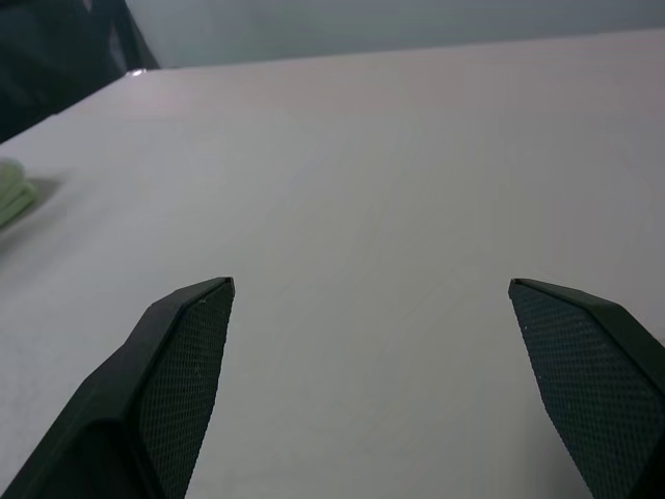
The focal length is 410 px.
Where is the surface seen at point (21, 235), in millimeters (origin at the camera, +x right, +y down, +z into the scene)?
(-312, -14, 413)

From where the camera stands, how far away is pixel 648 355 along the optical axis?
0.209ft

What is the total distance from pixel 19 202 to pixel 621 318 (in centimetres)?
54.2

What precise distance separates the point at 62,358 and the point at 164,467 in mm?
241

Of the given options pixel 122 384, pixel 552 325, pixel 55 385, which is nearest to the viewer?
pixel 122 384

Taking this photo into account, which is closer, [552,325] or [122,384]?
[122,384]

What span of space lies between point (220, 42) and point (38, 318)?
765 mm

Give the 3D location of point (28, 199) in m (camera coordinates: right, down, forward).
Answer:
(-0.336, -0.056, 0.456)

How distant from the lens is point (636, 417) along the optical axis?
61mm

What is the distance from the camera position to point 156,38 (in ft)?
3.076

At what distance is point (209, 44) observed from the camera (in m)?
0.888

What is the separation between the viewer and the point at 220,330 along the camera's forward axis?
0.093 m

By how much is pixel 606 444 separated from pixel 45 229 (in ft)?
1.571

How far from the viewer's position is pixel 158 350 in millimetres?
65

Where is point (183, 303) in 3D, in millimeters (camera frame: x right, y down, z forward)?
(-27, 10, 77)

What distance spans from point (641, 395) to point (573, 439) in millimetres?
22

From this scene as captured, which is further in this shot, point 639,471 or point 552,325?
point 552,325

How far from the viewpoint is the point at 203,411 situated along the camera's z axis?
0.261ft

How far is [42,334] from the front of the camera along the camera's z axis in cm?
28.1

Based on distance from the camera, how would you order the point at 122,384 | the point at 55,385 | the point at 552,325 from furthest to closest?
the point at 55,385 > the point at 552,325 > the point at 122,384

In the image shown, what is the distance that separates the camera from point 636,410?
61 millimetres

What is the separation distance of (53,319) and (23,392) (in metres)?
0.061
